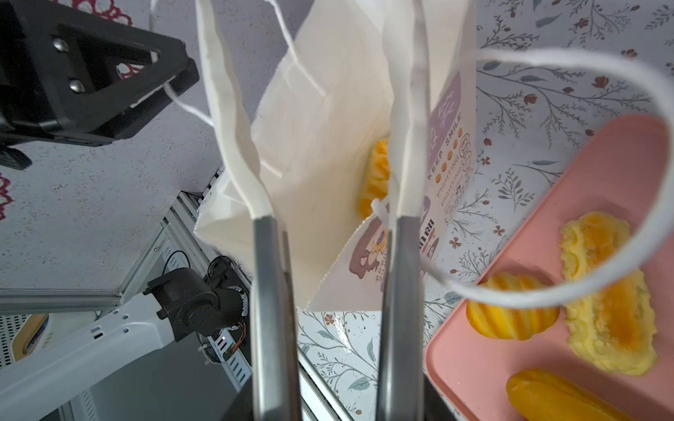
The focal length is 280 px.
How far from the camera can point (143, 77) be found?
181 millimetres

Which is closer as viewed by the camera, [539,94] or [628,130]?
[628,130]

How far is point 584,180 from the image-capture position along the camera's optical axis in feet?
1.064

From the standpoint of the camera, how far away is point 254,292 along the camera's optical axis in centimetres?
7.1

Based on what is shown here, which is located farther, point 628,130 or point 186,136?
point 186,136

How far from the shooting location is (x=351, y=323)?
40.7 cm

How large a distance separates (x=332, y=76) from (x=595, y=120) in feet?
1.117

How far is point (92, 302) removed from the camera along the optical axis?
2.036 ft

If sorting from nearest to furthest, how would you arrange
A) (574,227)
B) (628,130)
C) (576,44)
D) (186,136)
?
(574,227) → (628,130) → (576,44) → (186,136)

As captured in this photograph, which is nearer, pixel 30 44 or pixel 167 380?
pixel 30 44

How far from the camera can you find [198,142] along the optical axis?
0.622 meters

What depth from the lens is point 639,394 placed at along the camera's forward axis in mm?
265

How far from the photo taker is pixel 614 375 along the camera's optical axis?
0.275 metres

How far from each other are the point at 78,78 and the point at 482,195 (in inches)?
16.23

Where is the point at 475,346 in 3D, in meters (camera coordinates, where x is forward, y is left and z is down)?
(0.332, -0.170, 0.156)

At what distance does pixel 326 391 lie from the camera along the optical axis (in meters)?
0.400

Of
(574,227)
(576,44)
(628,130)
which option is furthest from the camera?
(576,44)

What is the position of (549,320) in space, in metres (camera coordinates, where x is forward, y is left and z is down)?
(0.287, -0.224, 0.109)

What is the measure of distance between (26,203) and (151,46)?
1.657ft

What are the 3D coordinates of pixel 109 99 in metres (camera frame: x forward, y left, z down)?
(0.172, 0.141, -0.064)

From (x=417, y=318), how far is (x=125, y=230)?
0.729 metres

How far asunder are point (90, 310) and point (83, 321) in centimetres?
7.9
